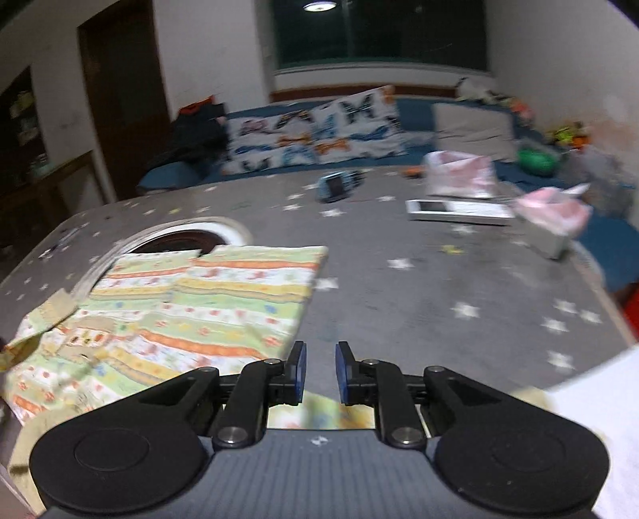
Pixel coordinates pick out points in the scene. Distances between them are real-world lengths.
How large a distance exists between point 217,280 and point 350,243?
0.167 metres

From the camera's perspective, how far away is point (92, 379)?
212mm

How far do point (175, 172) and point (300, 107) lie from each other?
0.901 m

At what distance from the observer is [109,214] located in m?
0.604

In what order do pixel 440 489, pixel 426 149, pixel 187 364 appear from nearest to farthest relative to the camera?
1. pixel 440 489
2. pixel 187 364
3. pixel 426 149

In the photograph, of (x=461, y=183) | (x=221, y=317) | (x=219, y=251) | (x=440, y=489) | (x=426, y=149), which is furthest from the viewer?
(x=426, y=149)

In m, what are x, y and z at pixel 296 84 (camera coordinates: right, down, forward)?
(-0.187, -1.624, 2.124)

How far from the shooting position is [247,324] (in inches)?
10.32

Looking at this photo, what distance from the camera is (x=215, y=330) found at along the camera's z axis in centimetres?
26.3

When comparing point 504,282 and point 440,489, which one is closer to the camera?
point 440,489

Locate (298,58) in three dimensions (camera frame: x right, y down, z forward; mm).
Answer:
(-182, -1963, 2145)

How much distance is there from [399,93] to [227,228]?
2.111 metres

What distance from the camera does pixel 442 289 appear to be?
284 mm

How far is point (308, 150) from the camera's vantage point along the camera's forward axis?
1.708 m

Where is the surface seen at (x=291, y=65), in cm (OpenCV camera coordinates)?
(-24.2, -189.8, 217.1)

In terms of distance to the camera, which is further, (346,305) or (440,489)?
(346,305)

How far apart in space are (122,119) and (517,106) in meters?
3.214

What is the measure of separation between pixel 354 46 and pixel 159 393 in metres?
2.903

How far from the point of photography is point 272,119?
5.616 ft

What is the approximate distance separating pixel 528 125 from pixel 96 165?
12.008 ft

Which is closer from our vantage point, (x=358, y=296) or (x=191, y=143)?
(x=358, y=296)

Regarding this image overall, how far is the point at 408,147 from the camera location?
1757 mm

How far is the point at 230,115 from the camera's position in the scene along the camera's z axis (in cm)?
179.6
